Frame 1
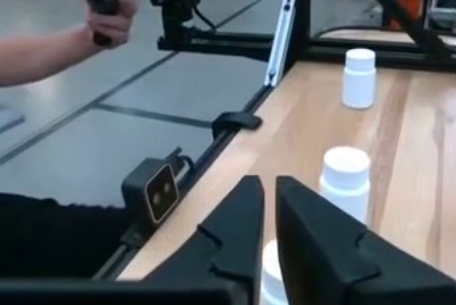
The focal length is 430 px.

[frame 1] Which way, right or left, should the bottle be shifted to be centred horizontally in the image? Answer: Left.
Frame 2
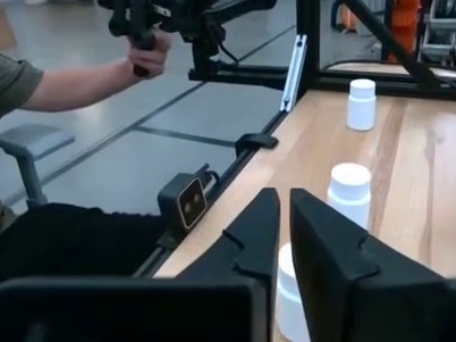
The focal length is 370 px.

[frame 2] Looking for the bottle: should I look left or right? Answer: Right.
